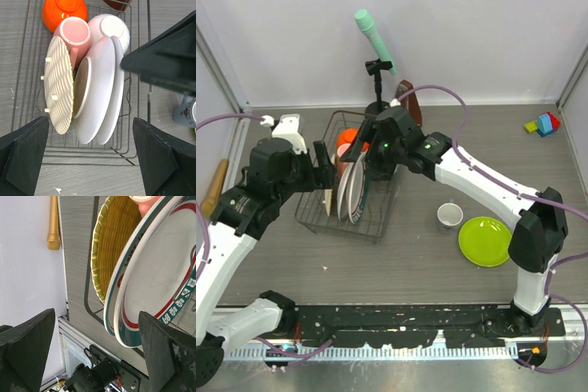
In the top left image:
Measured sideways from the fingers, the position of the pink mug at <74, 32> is 3.0 cm left.
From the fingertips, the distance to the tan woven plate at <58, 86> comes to 14.2 cm.
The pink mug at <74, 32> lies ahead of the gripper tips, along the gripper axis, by 21.8 cm.
